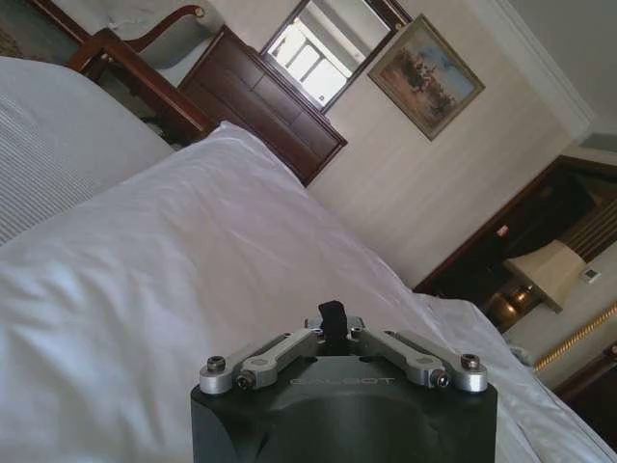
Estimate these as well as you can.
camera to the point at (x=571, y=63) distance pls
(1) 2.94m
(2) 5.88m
1
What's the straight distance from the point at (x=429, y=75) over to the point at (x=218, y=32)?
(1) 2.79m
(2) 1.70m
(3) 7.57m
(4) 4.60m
2
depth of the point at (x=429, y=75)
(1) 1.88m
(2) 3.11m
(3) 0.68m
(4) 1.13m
2
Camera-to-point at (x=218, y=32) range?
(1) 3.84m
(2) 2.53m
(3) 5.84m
2
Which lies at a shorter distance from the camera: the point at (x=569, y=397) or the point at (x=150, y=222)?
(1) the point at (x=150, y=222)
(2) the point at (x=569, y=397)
1
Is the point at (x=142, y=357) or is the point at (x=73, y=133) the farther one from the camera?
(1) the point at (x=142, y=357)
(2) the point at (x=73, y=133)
2
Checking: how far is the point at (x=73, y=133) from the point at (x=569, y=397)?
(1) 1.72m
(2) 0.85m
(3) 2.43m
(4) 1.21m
3
